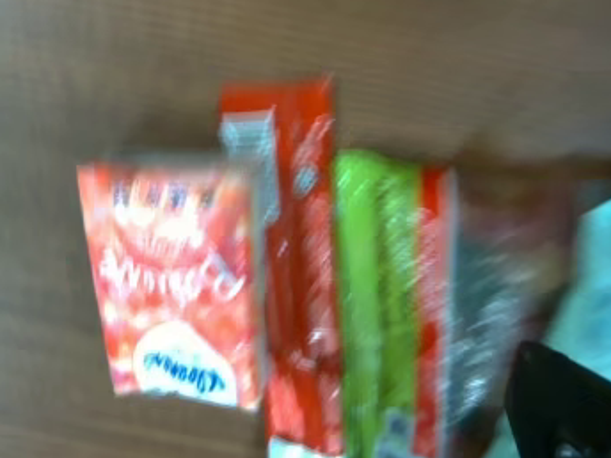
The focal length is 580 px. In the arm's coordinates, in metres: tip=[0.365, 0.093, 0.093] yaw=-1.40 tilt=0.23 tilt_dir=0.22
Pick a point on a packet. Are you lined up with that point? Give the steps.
Packet: pixel (167, 212)
Spot straight below the gripper: (234, 238)
Error right in the picture ≈ -0.018 m
Error up in the picture ≈ 0.006 m
Picture right, in the arm's axes = (cos(yaw), sin(yaw)) = (cos(-1.40), sin(-1.40)) = (0.170, -0.985)
Picture up, in the arm's axes = (-sin(yaw), cos(yaw)) = (0.985, 0.170)
Move = error right × picture right + error up × picture up = -0.018 × (0.170, -0.985) + 0.006 × (0.985, 0.170) = (0.003, 0.019) m
New position = tip + move = (0.365, 0.093) + (0.003, 0.019) = (0.368, 0.112) m
Distance to move = √(0.003² + 0.019²) = 0.019 m
Lined up (within 0.02 m)? 0.019 < 0.02, so yes
